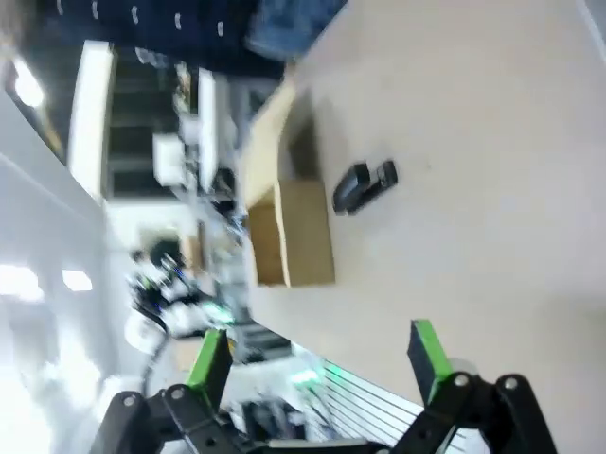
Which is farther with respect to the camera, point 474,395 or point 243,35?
point 243,35

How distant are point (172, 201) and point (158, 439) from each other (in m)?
6.47

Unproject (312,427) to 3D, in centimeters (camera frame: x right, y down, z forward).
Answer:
(3.8, 70.8, 112.2)

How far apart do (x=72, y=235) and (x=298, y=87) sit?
14.733ft

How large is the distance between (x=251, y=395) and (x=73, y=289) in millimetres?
3983

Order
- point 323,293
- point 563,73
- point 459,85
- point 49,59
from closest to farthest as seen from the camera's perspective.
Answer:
point 563,73 → point 459,85 → point 323,293 → point 49,59

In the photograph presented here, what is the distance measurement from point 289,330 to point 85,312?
4.61m

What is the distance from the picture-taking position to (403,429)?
618 millimetres

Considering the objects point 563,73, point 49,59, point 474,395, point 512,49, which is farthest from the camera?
point 49,59

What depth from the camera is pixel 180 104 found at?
237.02 inches

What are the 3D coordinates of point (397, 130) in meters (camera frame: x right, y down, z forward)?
(0.117, -0.129, 0.398)

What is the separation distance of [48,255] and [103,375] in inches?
97.83

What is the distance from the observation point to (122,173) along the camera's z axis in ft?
19.00

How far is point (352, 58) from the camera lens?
47.0 centimetres

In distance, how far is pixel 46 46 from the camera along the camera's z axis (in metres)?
4.64

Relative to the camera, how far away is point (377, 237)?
455 mm

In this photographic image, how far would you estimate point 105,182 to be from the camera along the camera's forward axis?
5629 millimetres

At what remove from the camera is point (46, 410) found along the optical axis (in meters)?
2.17

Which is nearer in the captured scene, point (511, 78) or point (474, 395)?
point (474, 395)

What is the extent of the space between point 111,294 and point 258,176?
19.797ft

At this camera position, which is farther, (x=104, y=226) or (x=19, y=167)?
(x=104, y=226)

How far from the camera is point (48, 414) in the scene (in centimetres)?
218.2

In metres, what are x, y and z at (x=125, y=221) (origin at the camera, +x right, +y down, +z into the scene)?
(-3.277, -0.239, 5.750)
